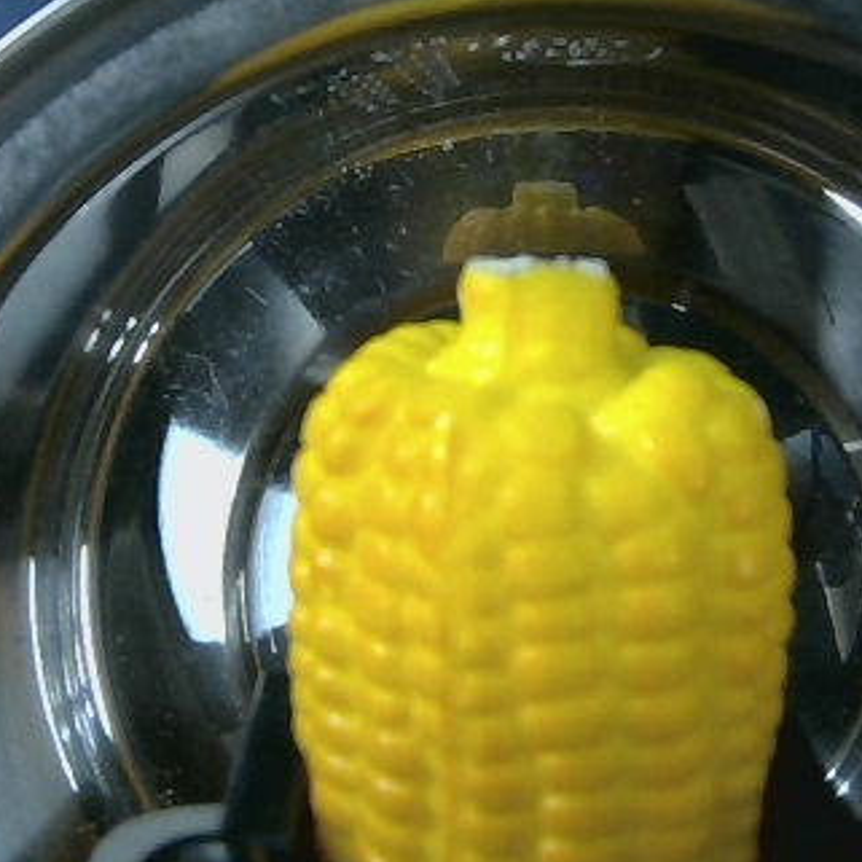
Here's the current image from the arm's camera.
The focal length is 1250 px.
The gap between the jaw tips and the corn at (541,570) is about 57 mm.
